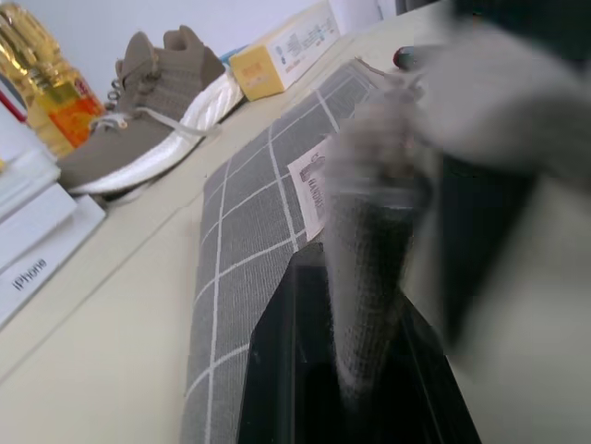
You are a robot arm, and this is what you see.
Input: Compare the spot at (307, 64) with the spot at (217, 214): which one is closer to the camera? Format: JSON
Output: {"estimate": "spot at (217, 214)"}
Input: How far from the spot at (207, 410) is the spot at (307, 64) in inches? Format: JSON
Output: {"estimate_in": 18.4}
Input: Please tell me the depth of the spot at (66, 101) as seen from the camera. Measure in inches. Format: JSON
Output: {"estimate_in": 17.7}
Input: How far away does the spot at (66, 293) sit from the point where this was shot in inches? Format: JSON
Output: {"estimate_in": 9.7}
Input: Estimate, in the real 3D scene, the distance from the spot at (66, 101) to the spot at (23, 251). Measure in inches. Format: JSON
Output: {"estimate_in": 10.5}
Input: Depth of the spot at (207, 410) from the viewer in inches? Format: JSON
Output: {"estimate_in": 4.2}
